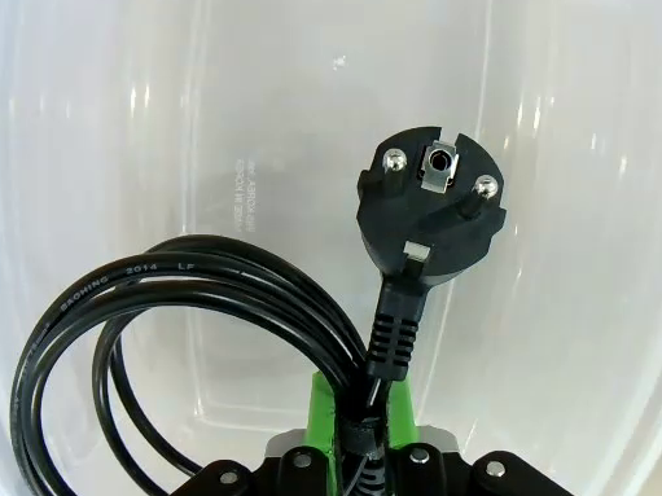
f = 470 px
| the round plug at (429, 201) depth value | 4 in |
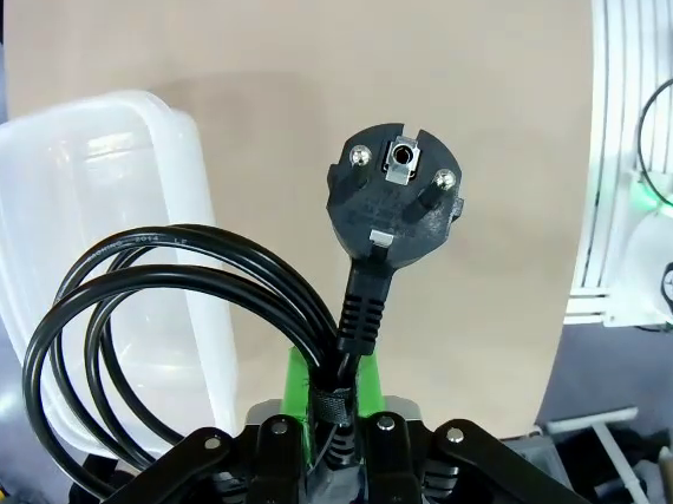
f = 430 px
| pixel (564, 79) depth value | 13 in |
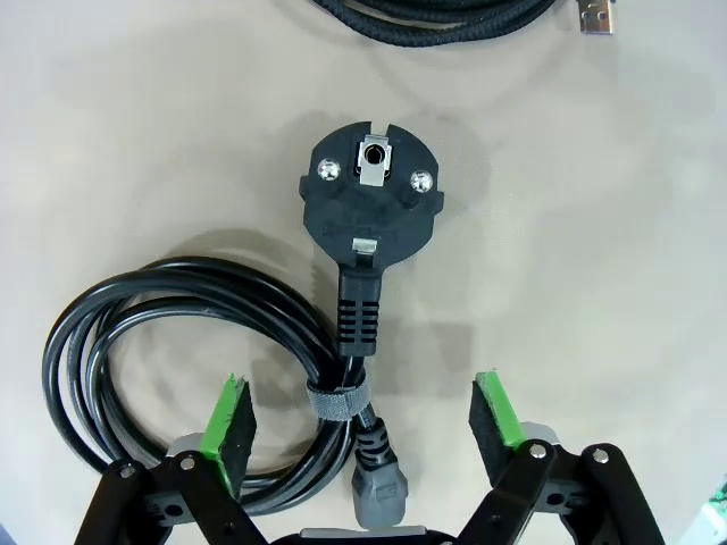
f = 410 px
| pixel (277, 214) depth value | 5 in |
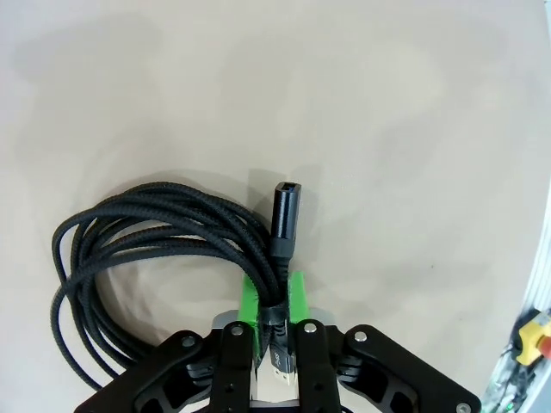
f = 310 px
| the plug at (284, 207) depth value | 5 in |
